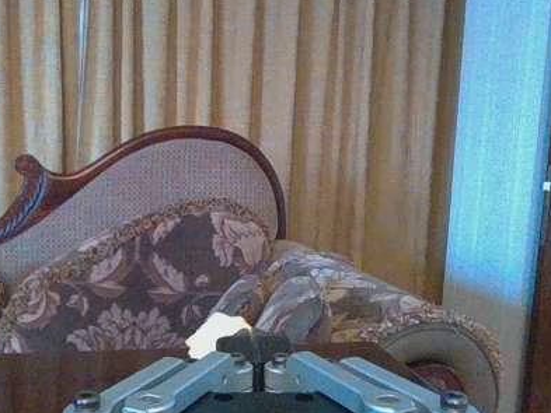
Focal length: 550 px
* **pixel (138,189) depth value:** 159.9 cm.
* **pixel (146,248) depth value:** 141.5 cm.
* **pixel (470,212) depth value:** 201.9 cm.
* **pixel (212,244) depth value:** 145.0 cm.
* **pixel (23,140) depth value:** 200.8 cm.
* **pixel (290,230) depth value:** 239.4 cm.
